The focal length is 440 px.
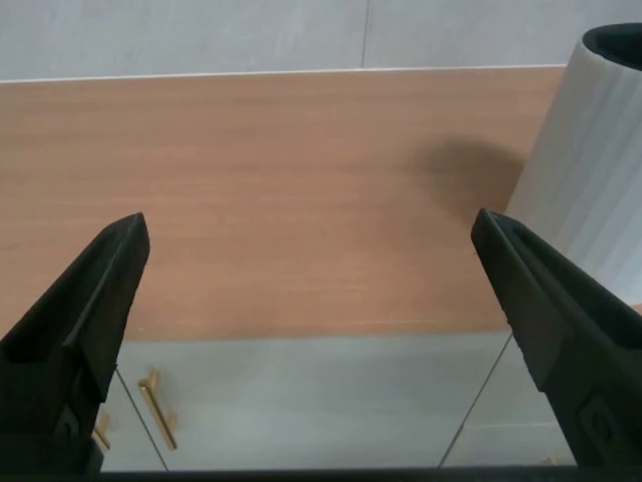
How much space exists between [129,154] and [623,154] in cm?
52.0

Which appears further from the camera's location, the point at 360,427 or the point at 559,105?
the point at 360,427

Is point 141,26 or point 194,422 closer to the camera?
point 194,422

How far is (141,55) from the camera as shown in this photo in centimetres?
73.0

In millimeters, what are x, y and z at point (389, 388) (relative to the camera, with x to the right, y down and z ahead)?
(71, 153, 456)

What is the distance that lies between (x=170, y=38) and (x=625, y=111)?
66.8 centimetres

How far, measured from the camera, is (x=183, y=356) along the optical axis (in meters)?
0.363

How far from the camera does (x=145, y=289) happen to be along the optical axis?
1.222ft

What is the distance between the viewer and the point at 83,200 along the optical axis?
46.9 cm

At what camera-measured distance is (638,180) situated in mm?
329

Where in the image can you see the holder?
(638, 147)

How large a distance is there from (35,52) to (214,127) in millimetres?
385

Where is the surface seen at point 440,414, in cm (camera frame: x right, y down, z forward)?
(13.9, 20.3, 52.0)

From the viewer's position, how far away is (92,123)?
24.13 inches

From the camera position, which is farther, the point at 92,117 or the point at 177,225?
the point at 92,117

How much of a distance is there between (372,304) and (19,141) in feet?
1.768

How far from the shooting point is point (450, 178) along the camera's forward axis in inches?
21.10

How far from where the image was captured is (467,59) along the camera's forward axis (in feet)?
2.689
